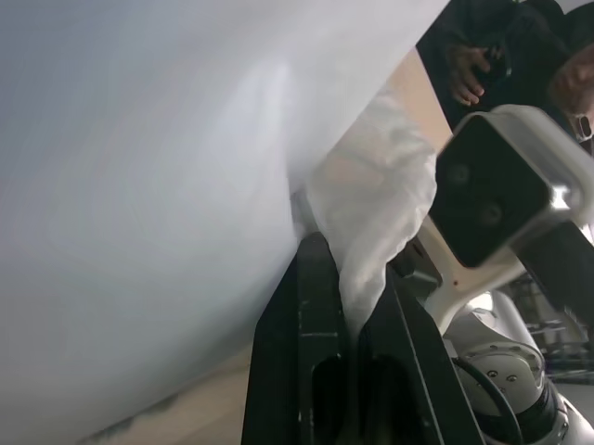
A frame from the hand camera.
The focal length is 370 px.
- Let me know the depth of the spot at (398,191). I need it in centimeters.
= 8.2
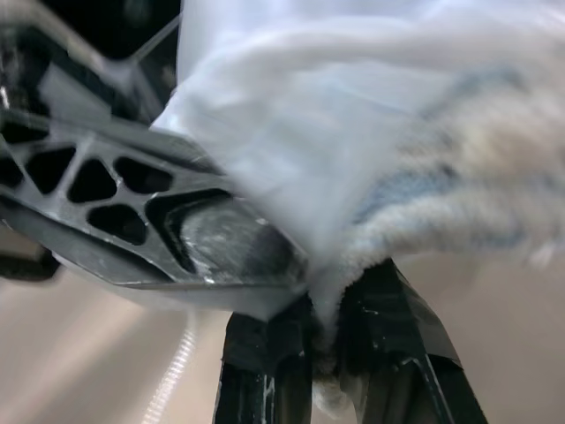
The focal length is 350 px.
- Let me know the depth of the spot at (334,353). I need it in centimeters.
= 6.6
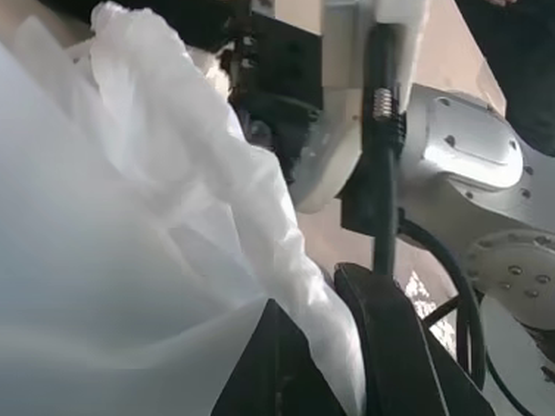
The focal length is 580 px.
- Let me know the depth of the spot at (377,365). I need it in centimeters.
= 6.4
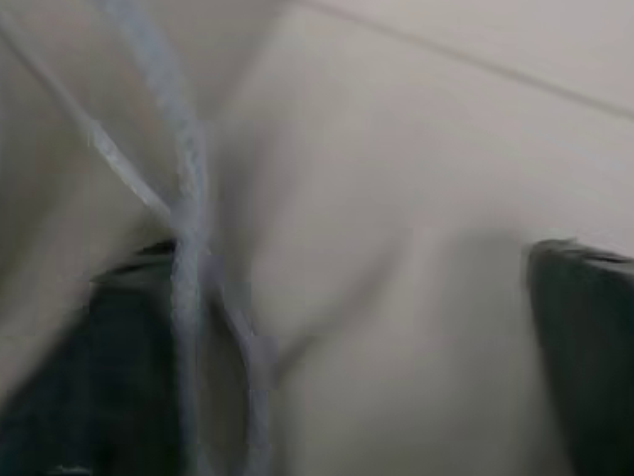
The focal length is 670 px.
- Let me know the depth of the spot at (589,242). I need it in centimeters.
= 10.9
